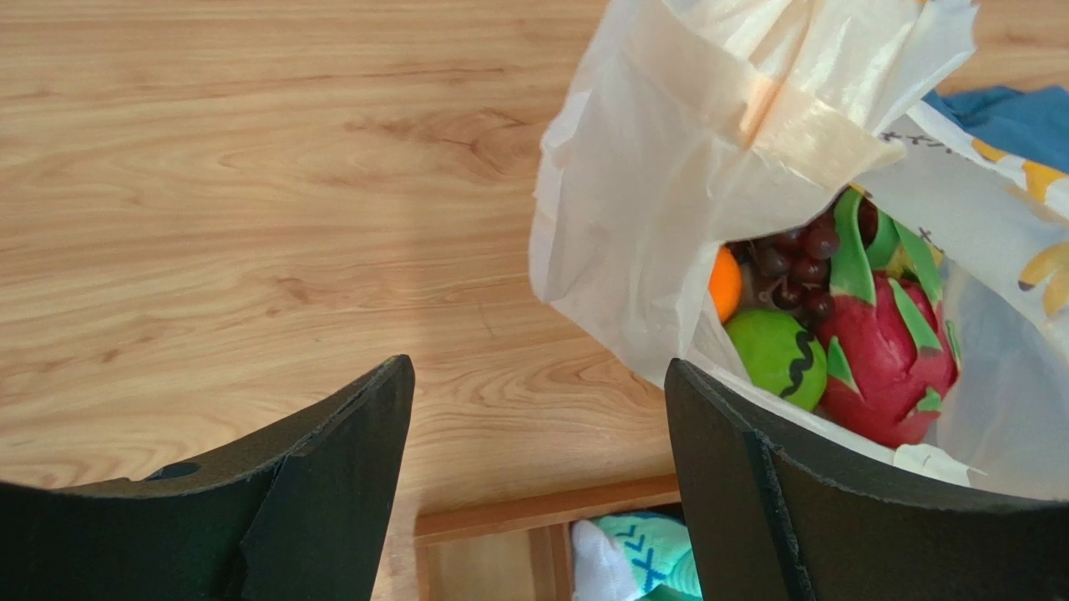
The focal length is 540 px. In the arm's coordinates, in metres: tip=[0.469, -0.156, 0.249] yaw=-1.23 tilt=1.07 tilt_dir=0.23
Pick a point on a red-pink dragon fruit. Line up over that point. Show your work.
Red-pink dragon fruit: pixel (889, 340)
Spot straight below the gripper: (476, 392)
Offset right in the image ≈ 0.242 m
Offset up in the image ≈ 0.031 m
Image right, in the arm's axes = (cos(yaw), sin(yaw)) = (cos(-1.23), sin(-1.23)) = (0.334, -0.942)
Image up, in the arm's axes = (-sin(yaw), cos(yaw)) = (0.942, 0.334)
Move = offset right × image right + offset up × image up = 0.242 × (0.334, -0.942) + 0.031 × (0.942, 0.334) = (0.110, -0.218) m
Target = tip + move = (0.469, -0.156) + (0.110, -0.218) = (0.579, -0.374) m
Distance to move = √(0.110² + (-0.218)²) = 0.244 m
Already lined up (within 0.02 m)? 0.244 ≥ 0.02, so no
